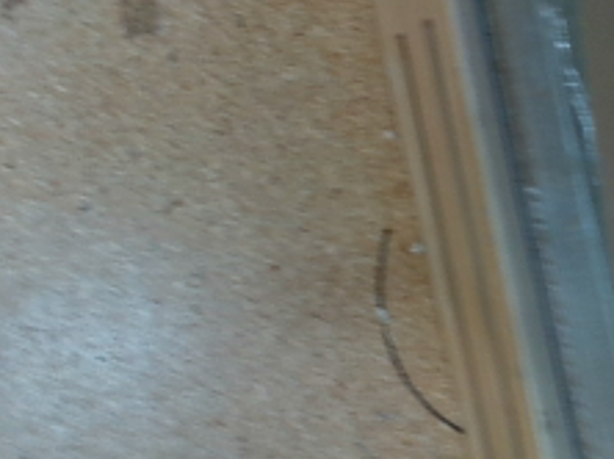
**What's the 3D distance the point at (x=421, y=78) to the point at (x=468, y=222)?**
4.6 centimetres

**Tell me: the point at (x=510, y=277) or the point at (x=419, y=208), which is nearer the camera?**
The point at (x=510, y=277)

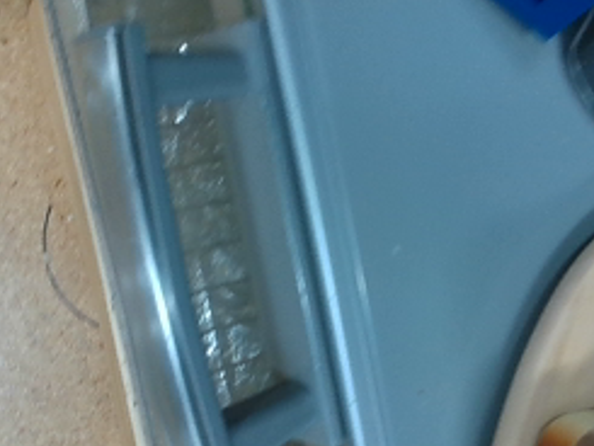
**What's the 3D distance the point at (x=56, y=427) to the point at (x=510, y=78)?**
32.3 centimetres

**Tell me: the point at (x=272, y=127) or the point at (x=23, y=369), which is nearer the camera?**
The point at (x=272, y=127)

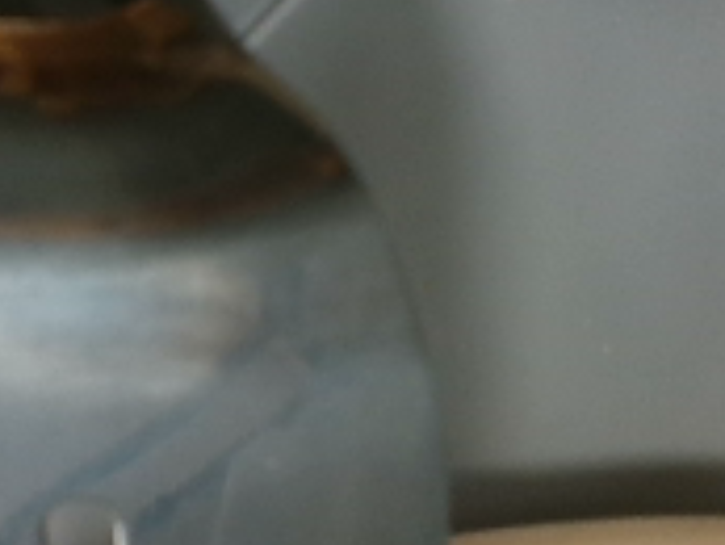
**What's the 3D distance the point at (x=584, y=90) to the point at (x=601, y=316)?**
2.4 centimetres

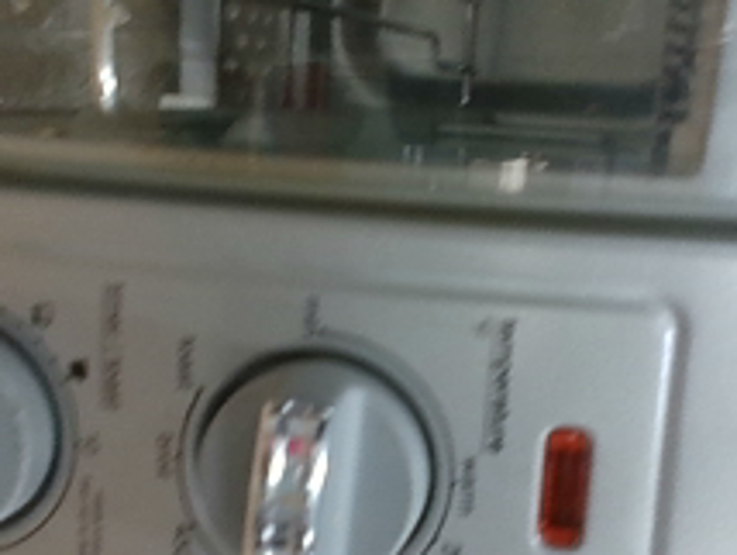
**What's the 3D distance the point at (x=642, y=460) to the point at (x=77, y=12)?**
11.6 centimetres

